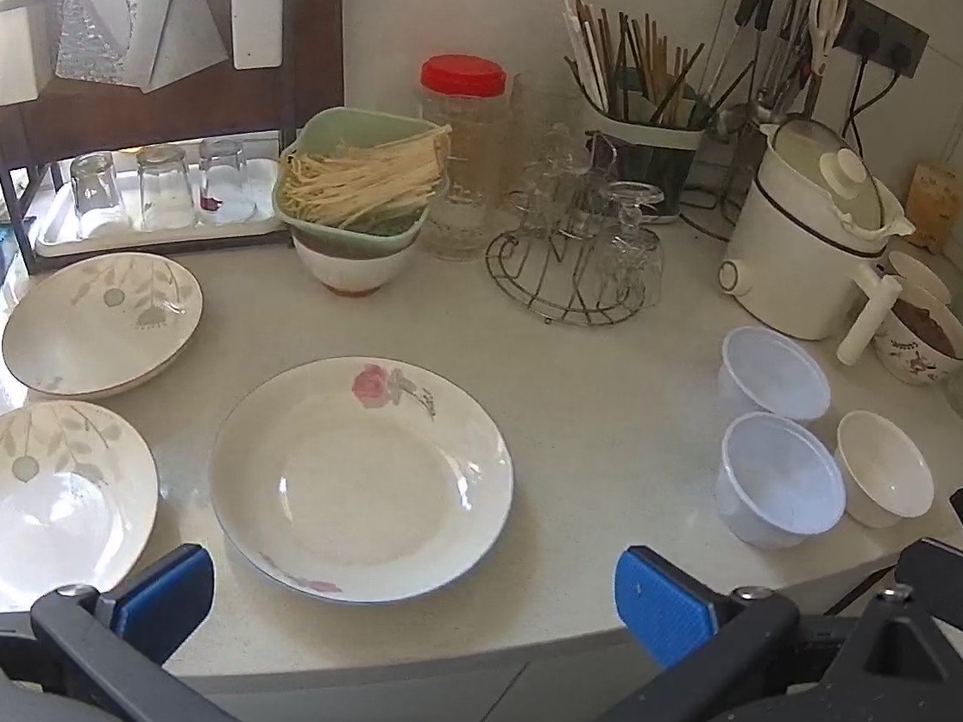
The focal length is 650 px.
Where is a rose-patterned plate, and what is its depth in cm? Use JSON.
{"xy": [361, 477], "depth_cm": 45.7}
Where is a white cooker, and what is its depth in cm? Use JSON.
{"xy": [810, 231], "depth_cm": 55.0}
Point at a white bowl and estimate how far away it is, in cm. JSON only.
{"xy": [883, 467], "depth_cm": 50.3}
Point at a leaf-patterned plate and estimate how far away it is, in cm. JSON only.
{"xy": [40, 494], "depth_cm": 41.2}
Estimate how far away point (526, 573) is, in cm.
42.0
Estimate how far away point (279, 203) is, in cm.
52.9
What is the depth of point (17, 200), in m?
0.526
